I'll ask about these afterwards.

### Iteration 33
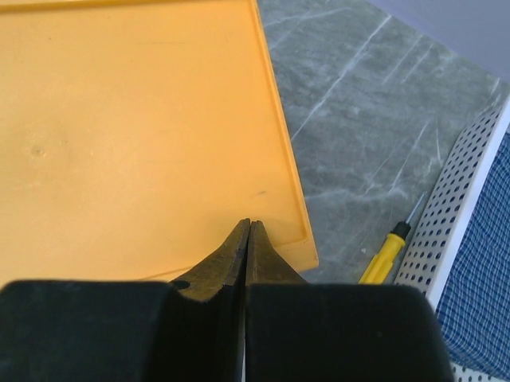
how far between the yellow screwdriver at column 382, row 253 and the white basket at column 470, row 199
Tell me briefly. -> Roughly 9.6 centimetres in a straight line.

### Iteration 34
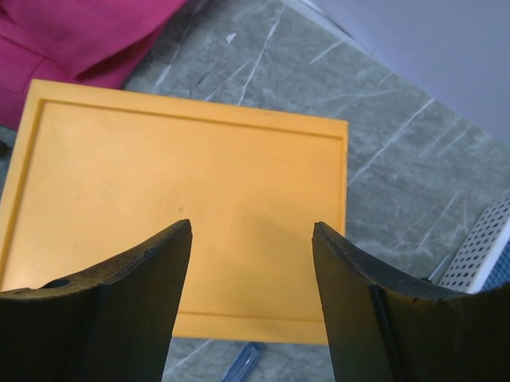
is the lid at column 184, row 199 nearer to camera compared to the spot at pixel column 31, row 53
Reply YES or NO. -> YES
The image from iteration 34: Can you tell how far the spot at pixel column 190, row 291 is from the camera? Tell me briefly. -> The camera is 20.7 centimetres from the spot at pixel column 190, row 291.
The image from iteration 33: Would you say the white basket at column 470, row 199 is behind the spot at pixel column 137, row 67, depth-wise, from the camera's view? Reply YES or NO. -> YES

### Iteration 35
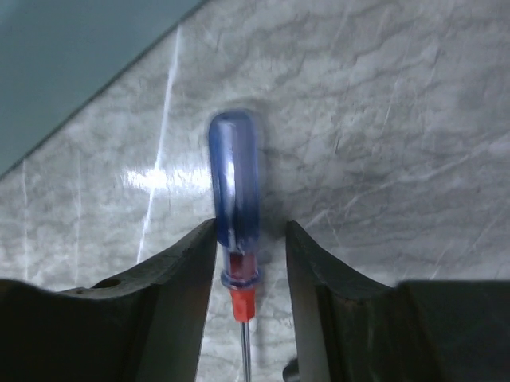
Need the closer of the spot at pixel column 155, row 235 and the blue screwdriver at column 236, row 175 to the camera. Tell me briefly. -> I'd say the blue screwdriver at column 236, row 175.
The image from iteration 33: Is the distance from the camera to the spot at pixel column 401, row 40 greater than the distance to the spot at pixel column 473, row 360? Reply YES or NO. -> YES
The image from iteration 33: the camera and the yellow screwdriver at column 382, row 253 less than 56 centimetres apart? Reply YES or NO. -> YES
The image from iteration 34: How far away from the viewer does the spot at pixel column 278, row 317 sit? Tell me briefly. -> Roughly 21.1 centimetres.
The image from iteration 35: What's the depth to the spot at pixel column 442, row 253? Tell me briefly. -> Maybe 14.1 centimetres.
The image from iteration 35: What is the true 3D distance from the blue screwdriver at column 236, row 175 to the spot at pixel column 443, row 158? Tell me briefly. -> About 8.4 centimetres, straight-line.
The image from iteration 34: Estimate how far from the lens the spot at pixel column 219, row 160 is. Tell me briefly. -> The spot at pixel column 219, row 160 sits about 22.6 centimetres away.
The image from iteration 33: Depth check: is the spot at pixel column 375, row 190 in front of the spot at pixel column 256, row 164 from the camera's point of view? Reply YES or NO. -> NO
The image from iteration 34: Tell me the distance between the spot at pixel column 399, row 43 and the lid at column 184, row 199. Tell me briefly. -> About 36.1 centimetres, straight-line.
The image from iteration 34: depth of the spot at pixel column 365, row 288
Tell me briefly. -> The spot at pixel column 365, row 288 sits about 7.2 centimetres away.
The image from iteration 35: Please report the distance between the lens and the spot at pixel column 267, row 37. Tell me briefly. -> 12.2 centimetres or so.
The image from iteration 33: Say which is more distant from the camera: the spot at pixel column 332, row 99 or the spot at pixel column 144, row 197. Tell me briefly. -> Probably the spot at pixel column 332, row 99.
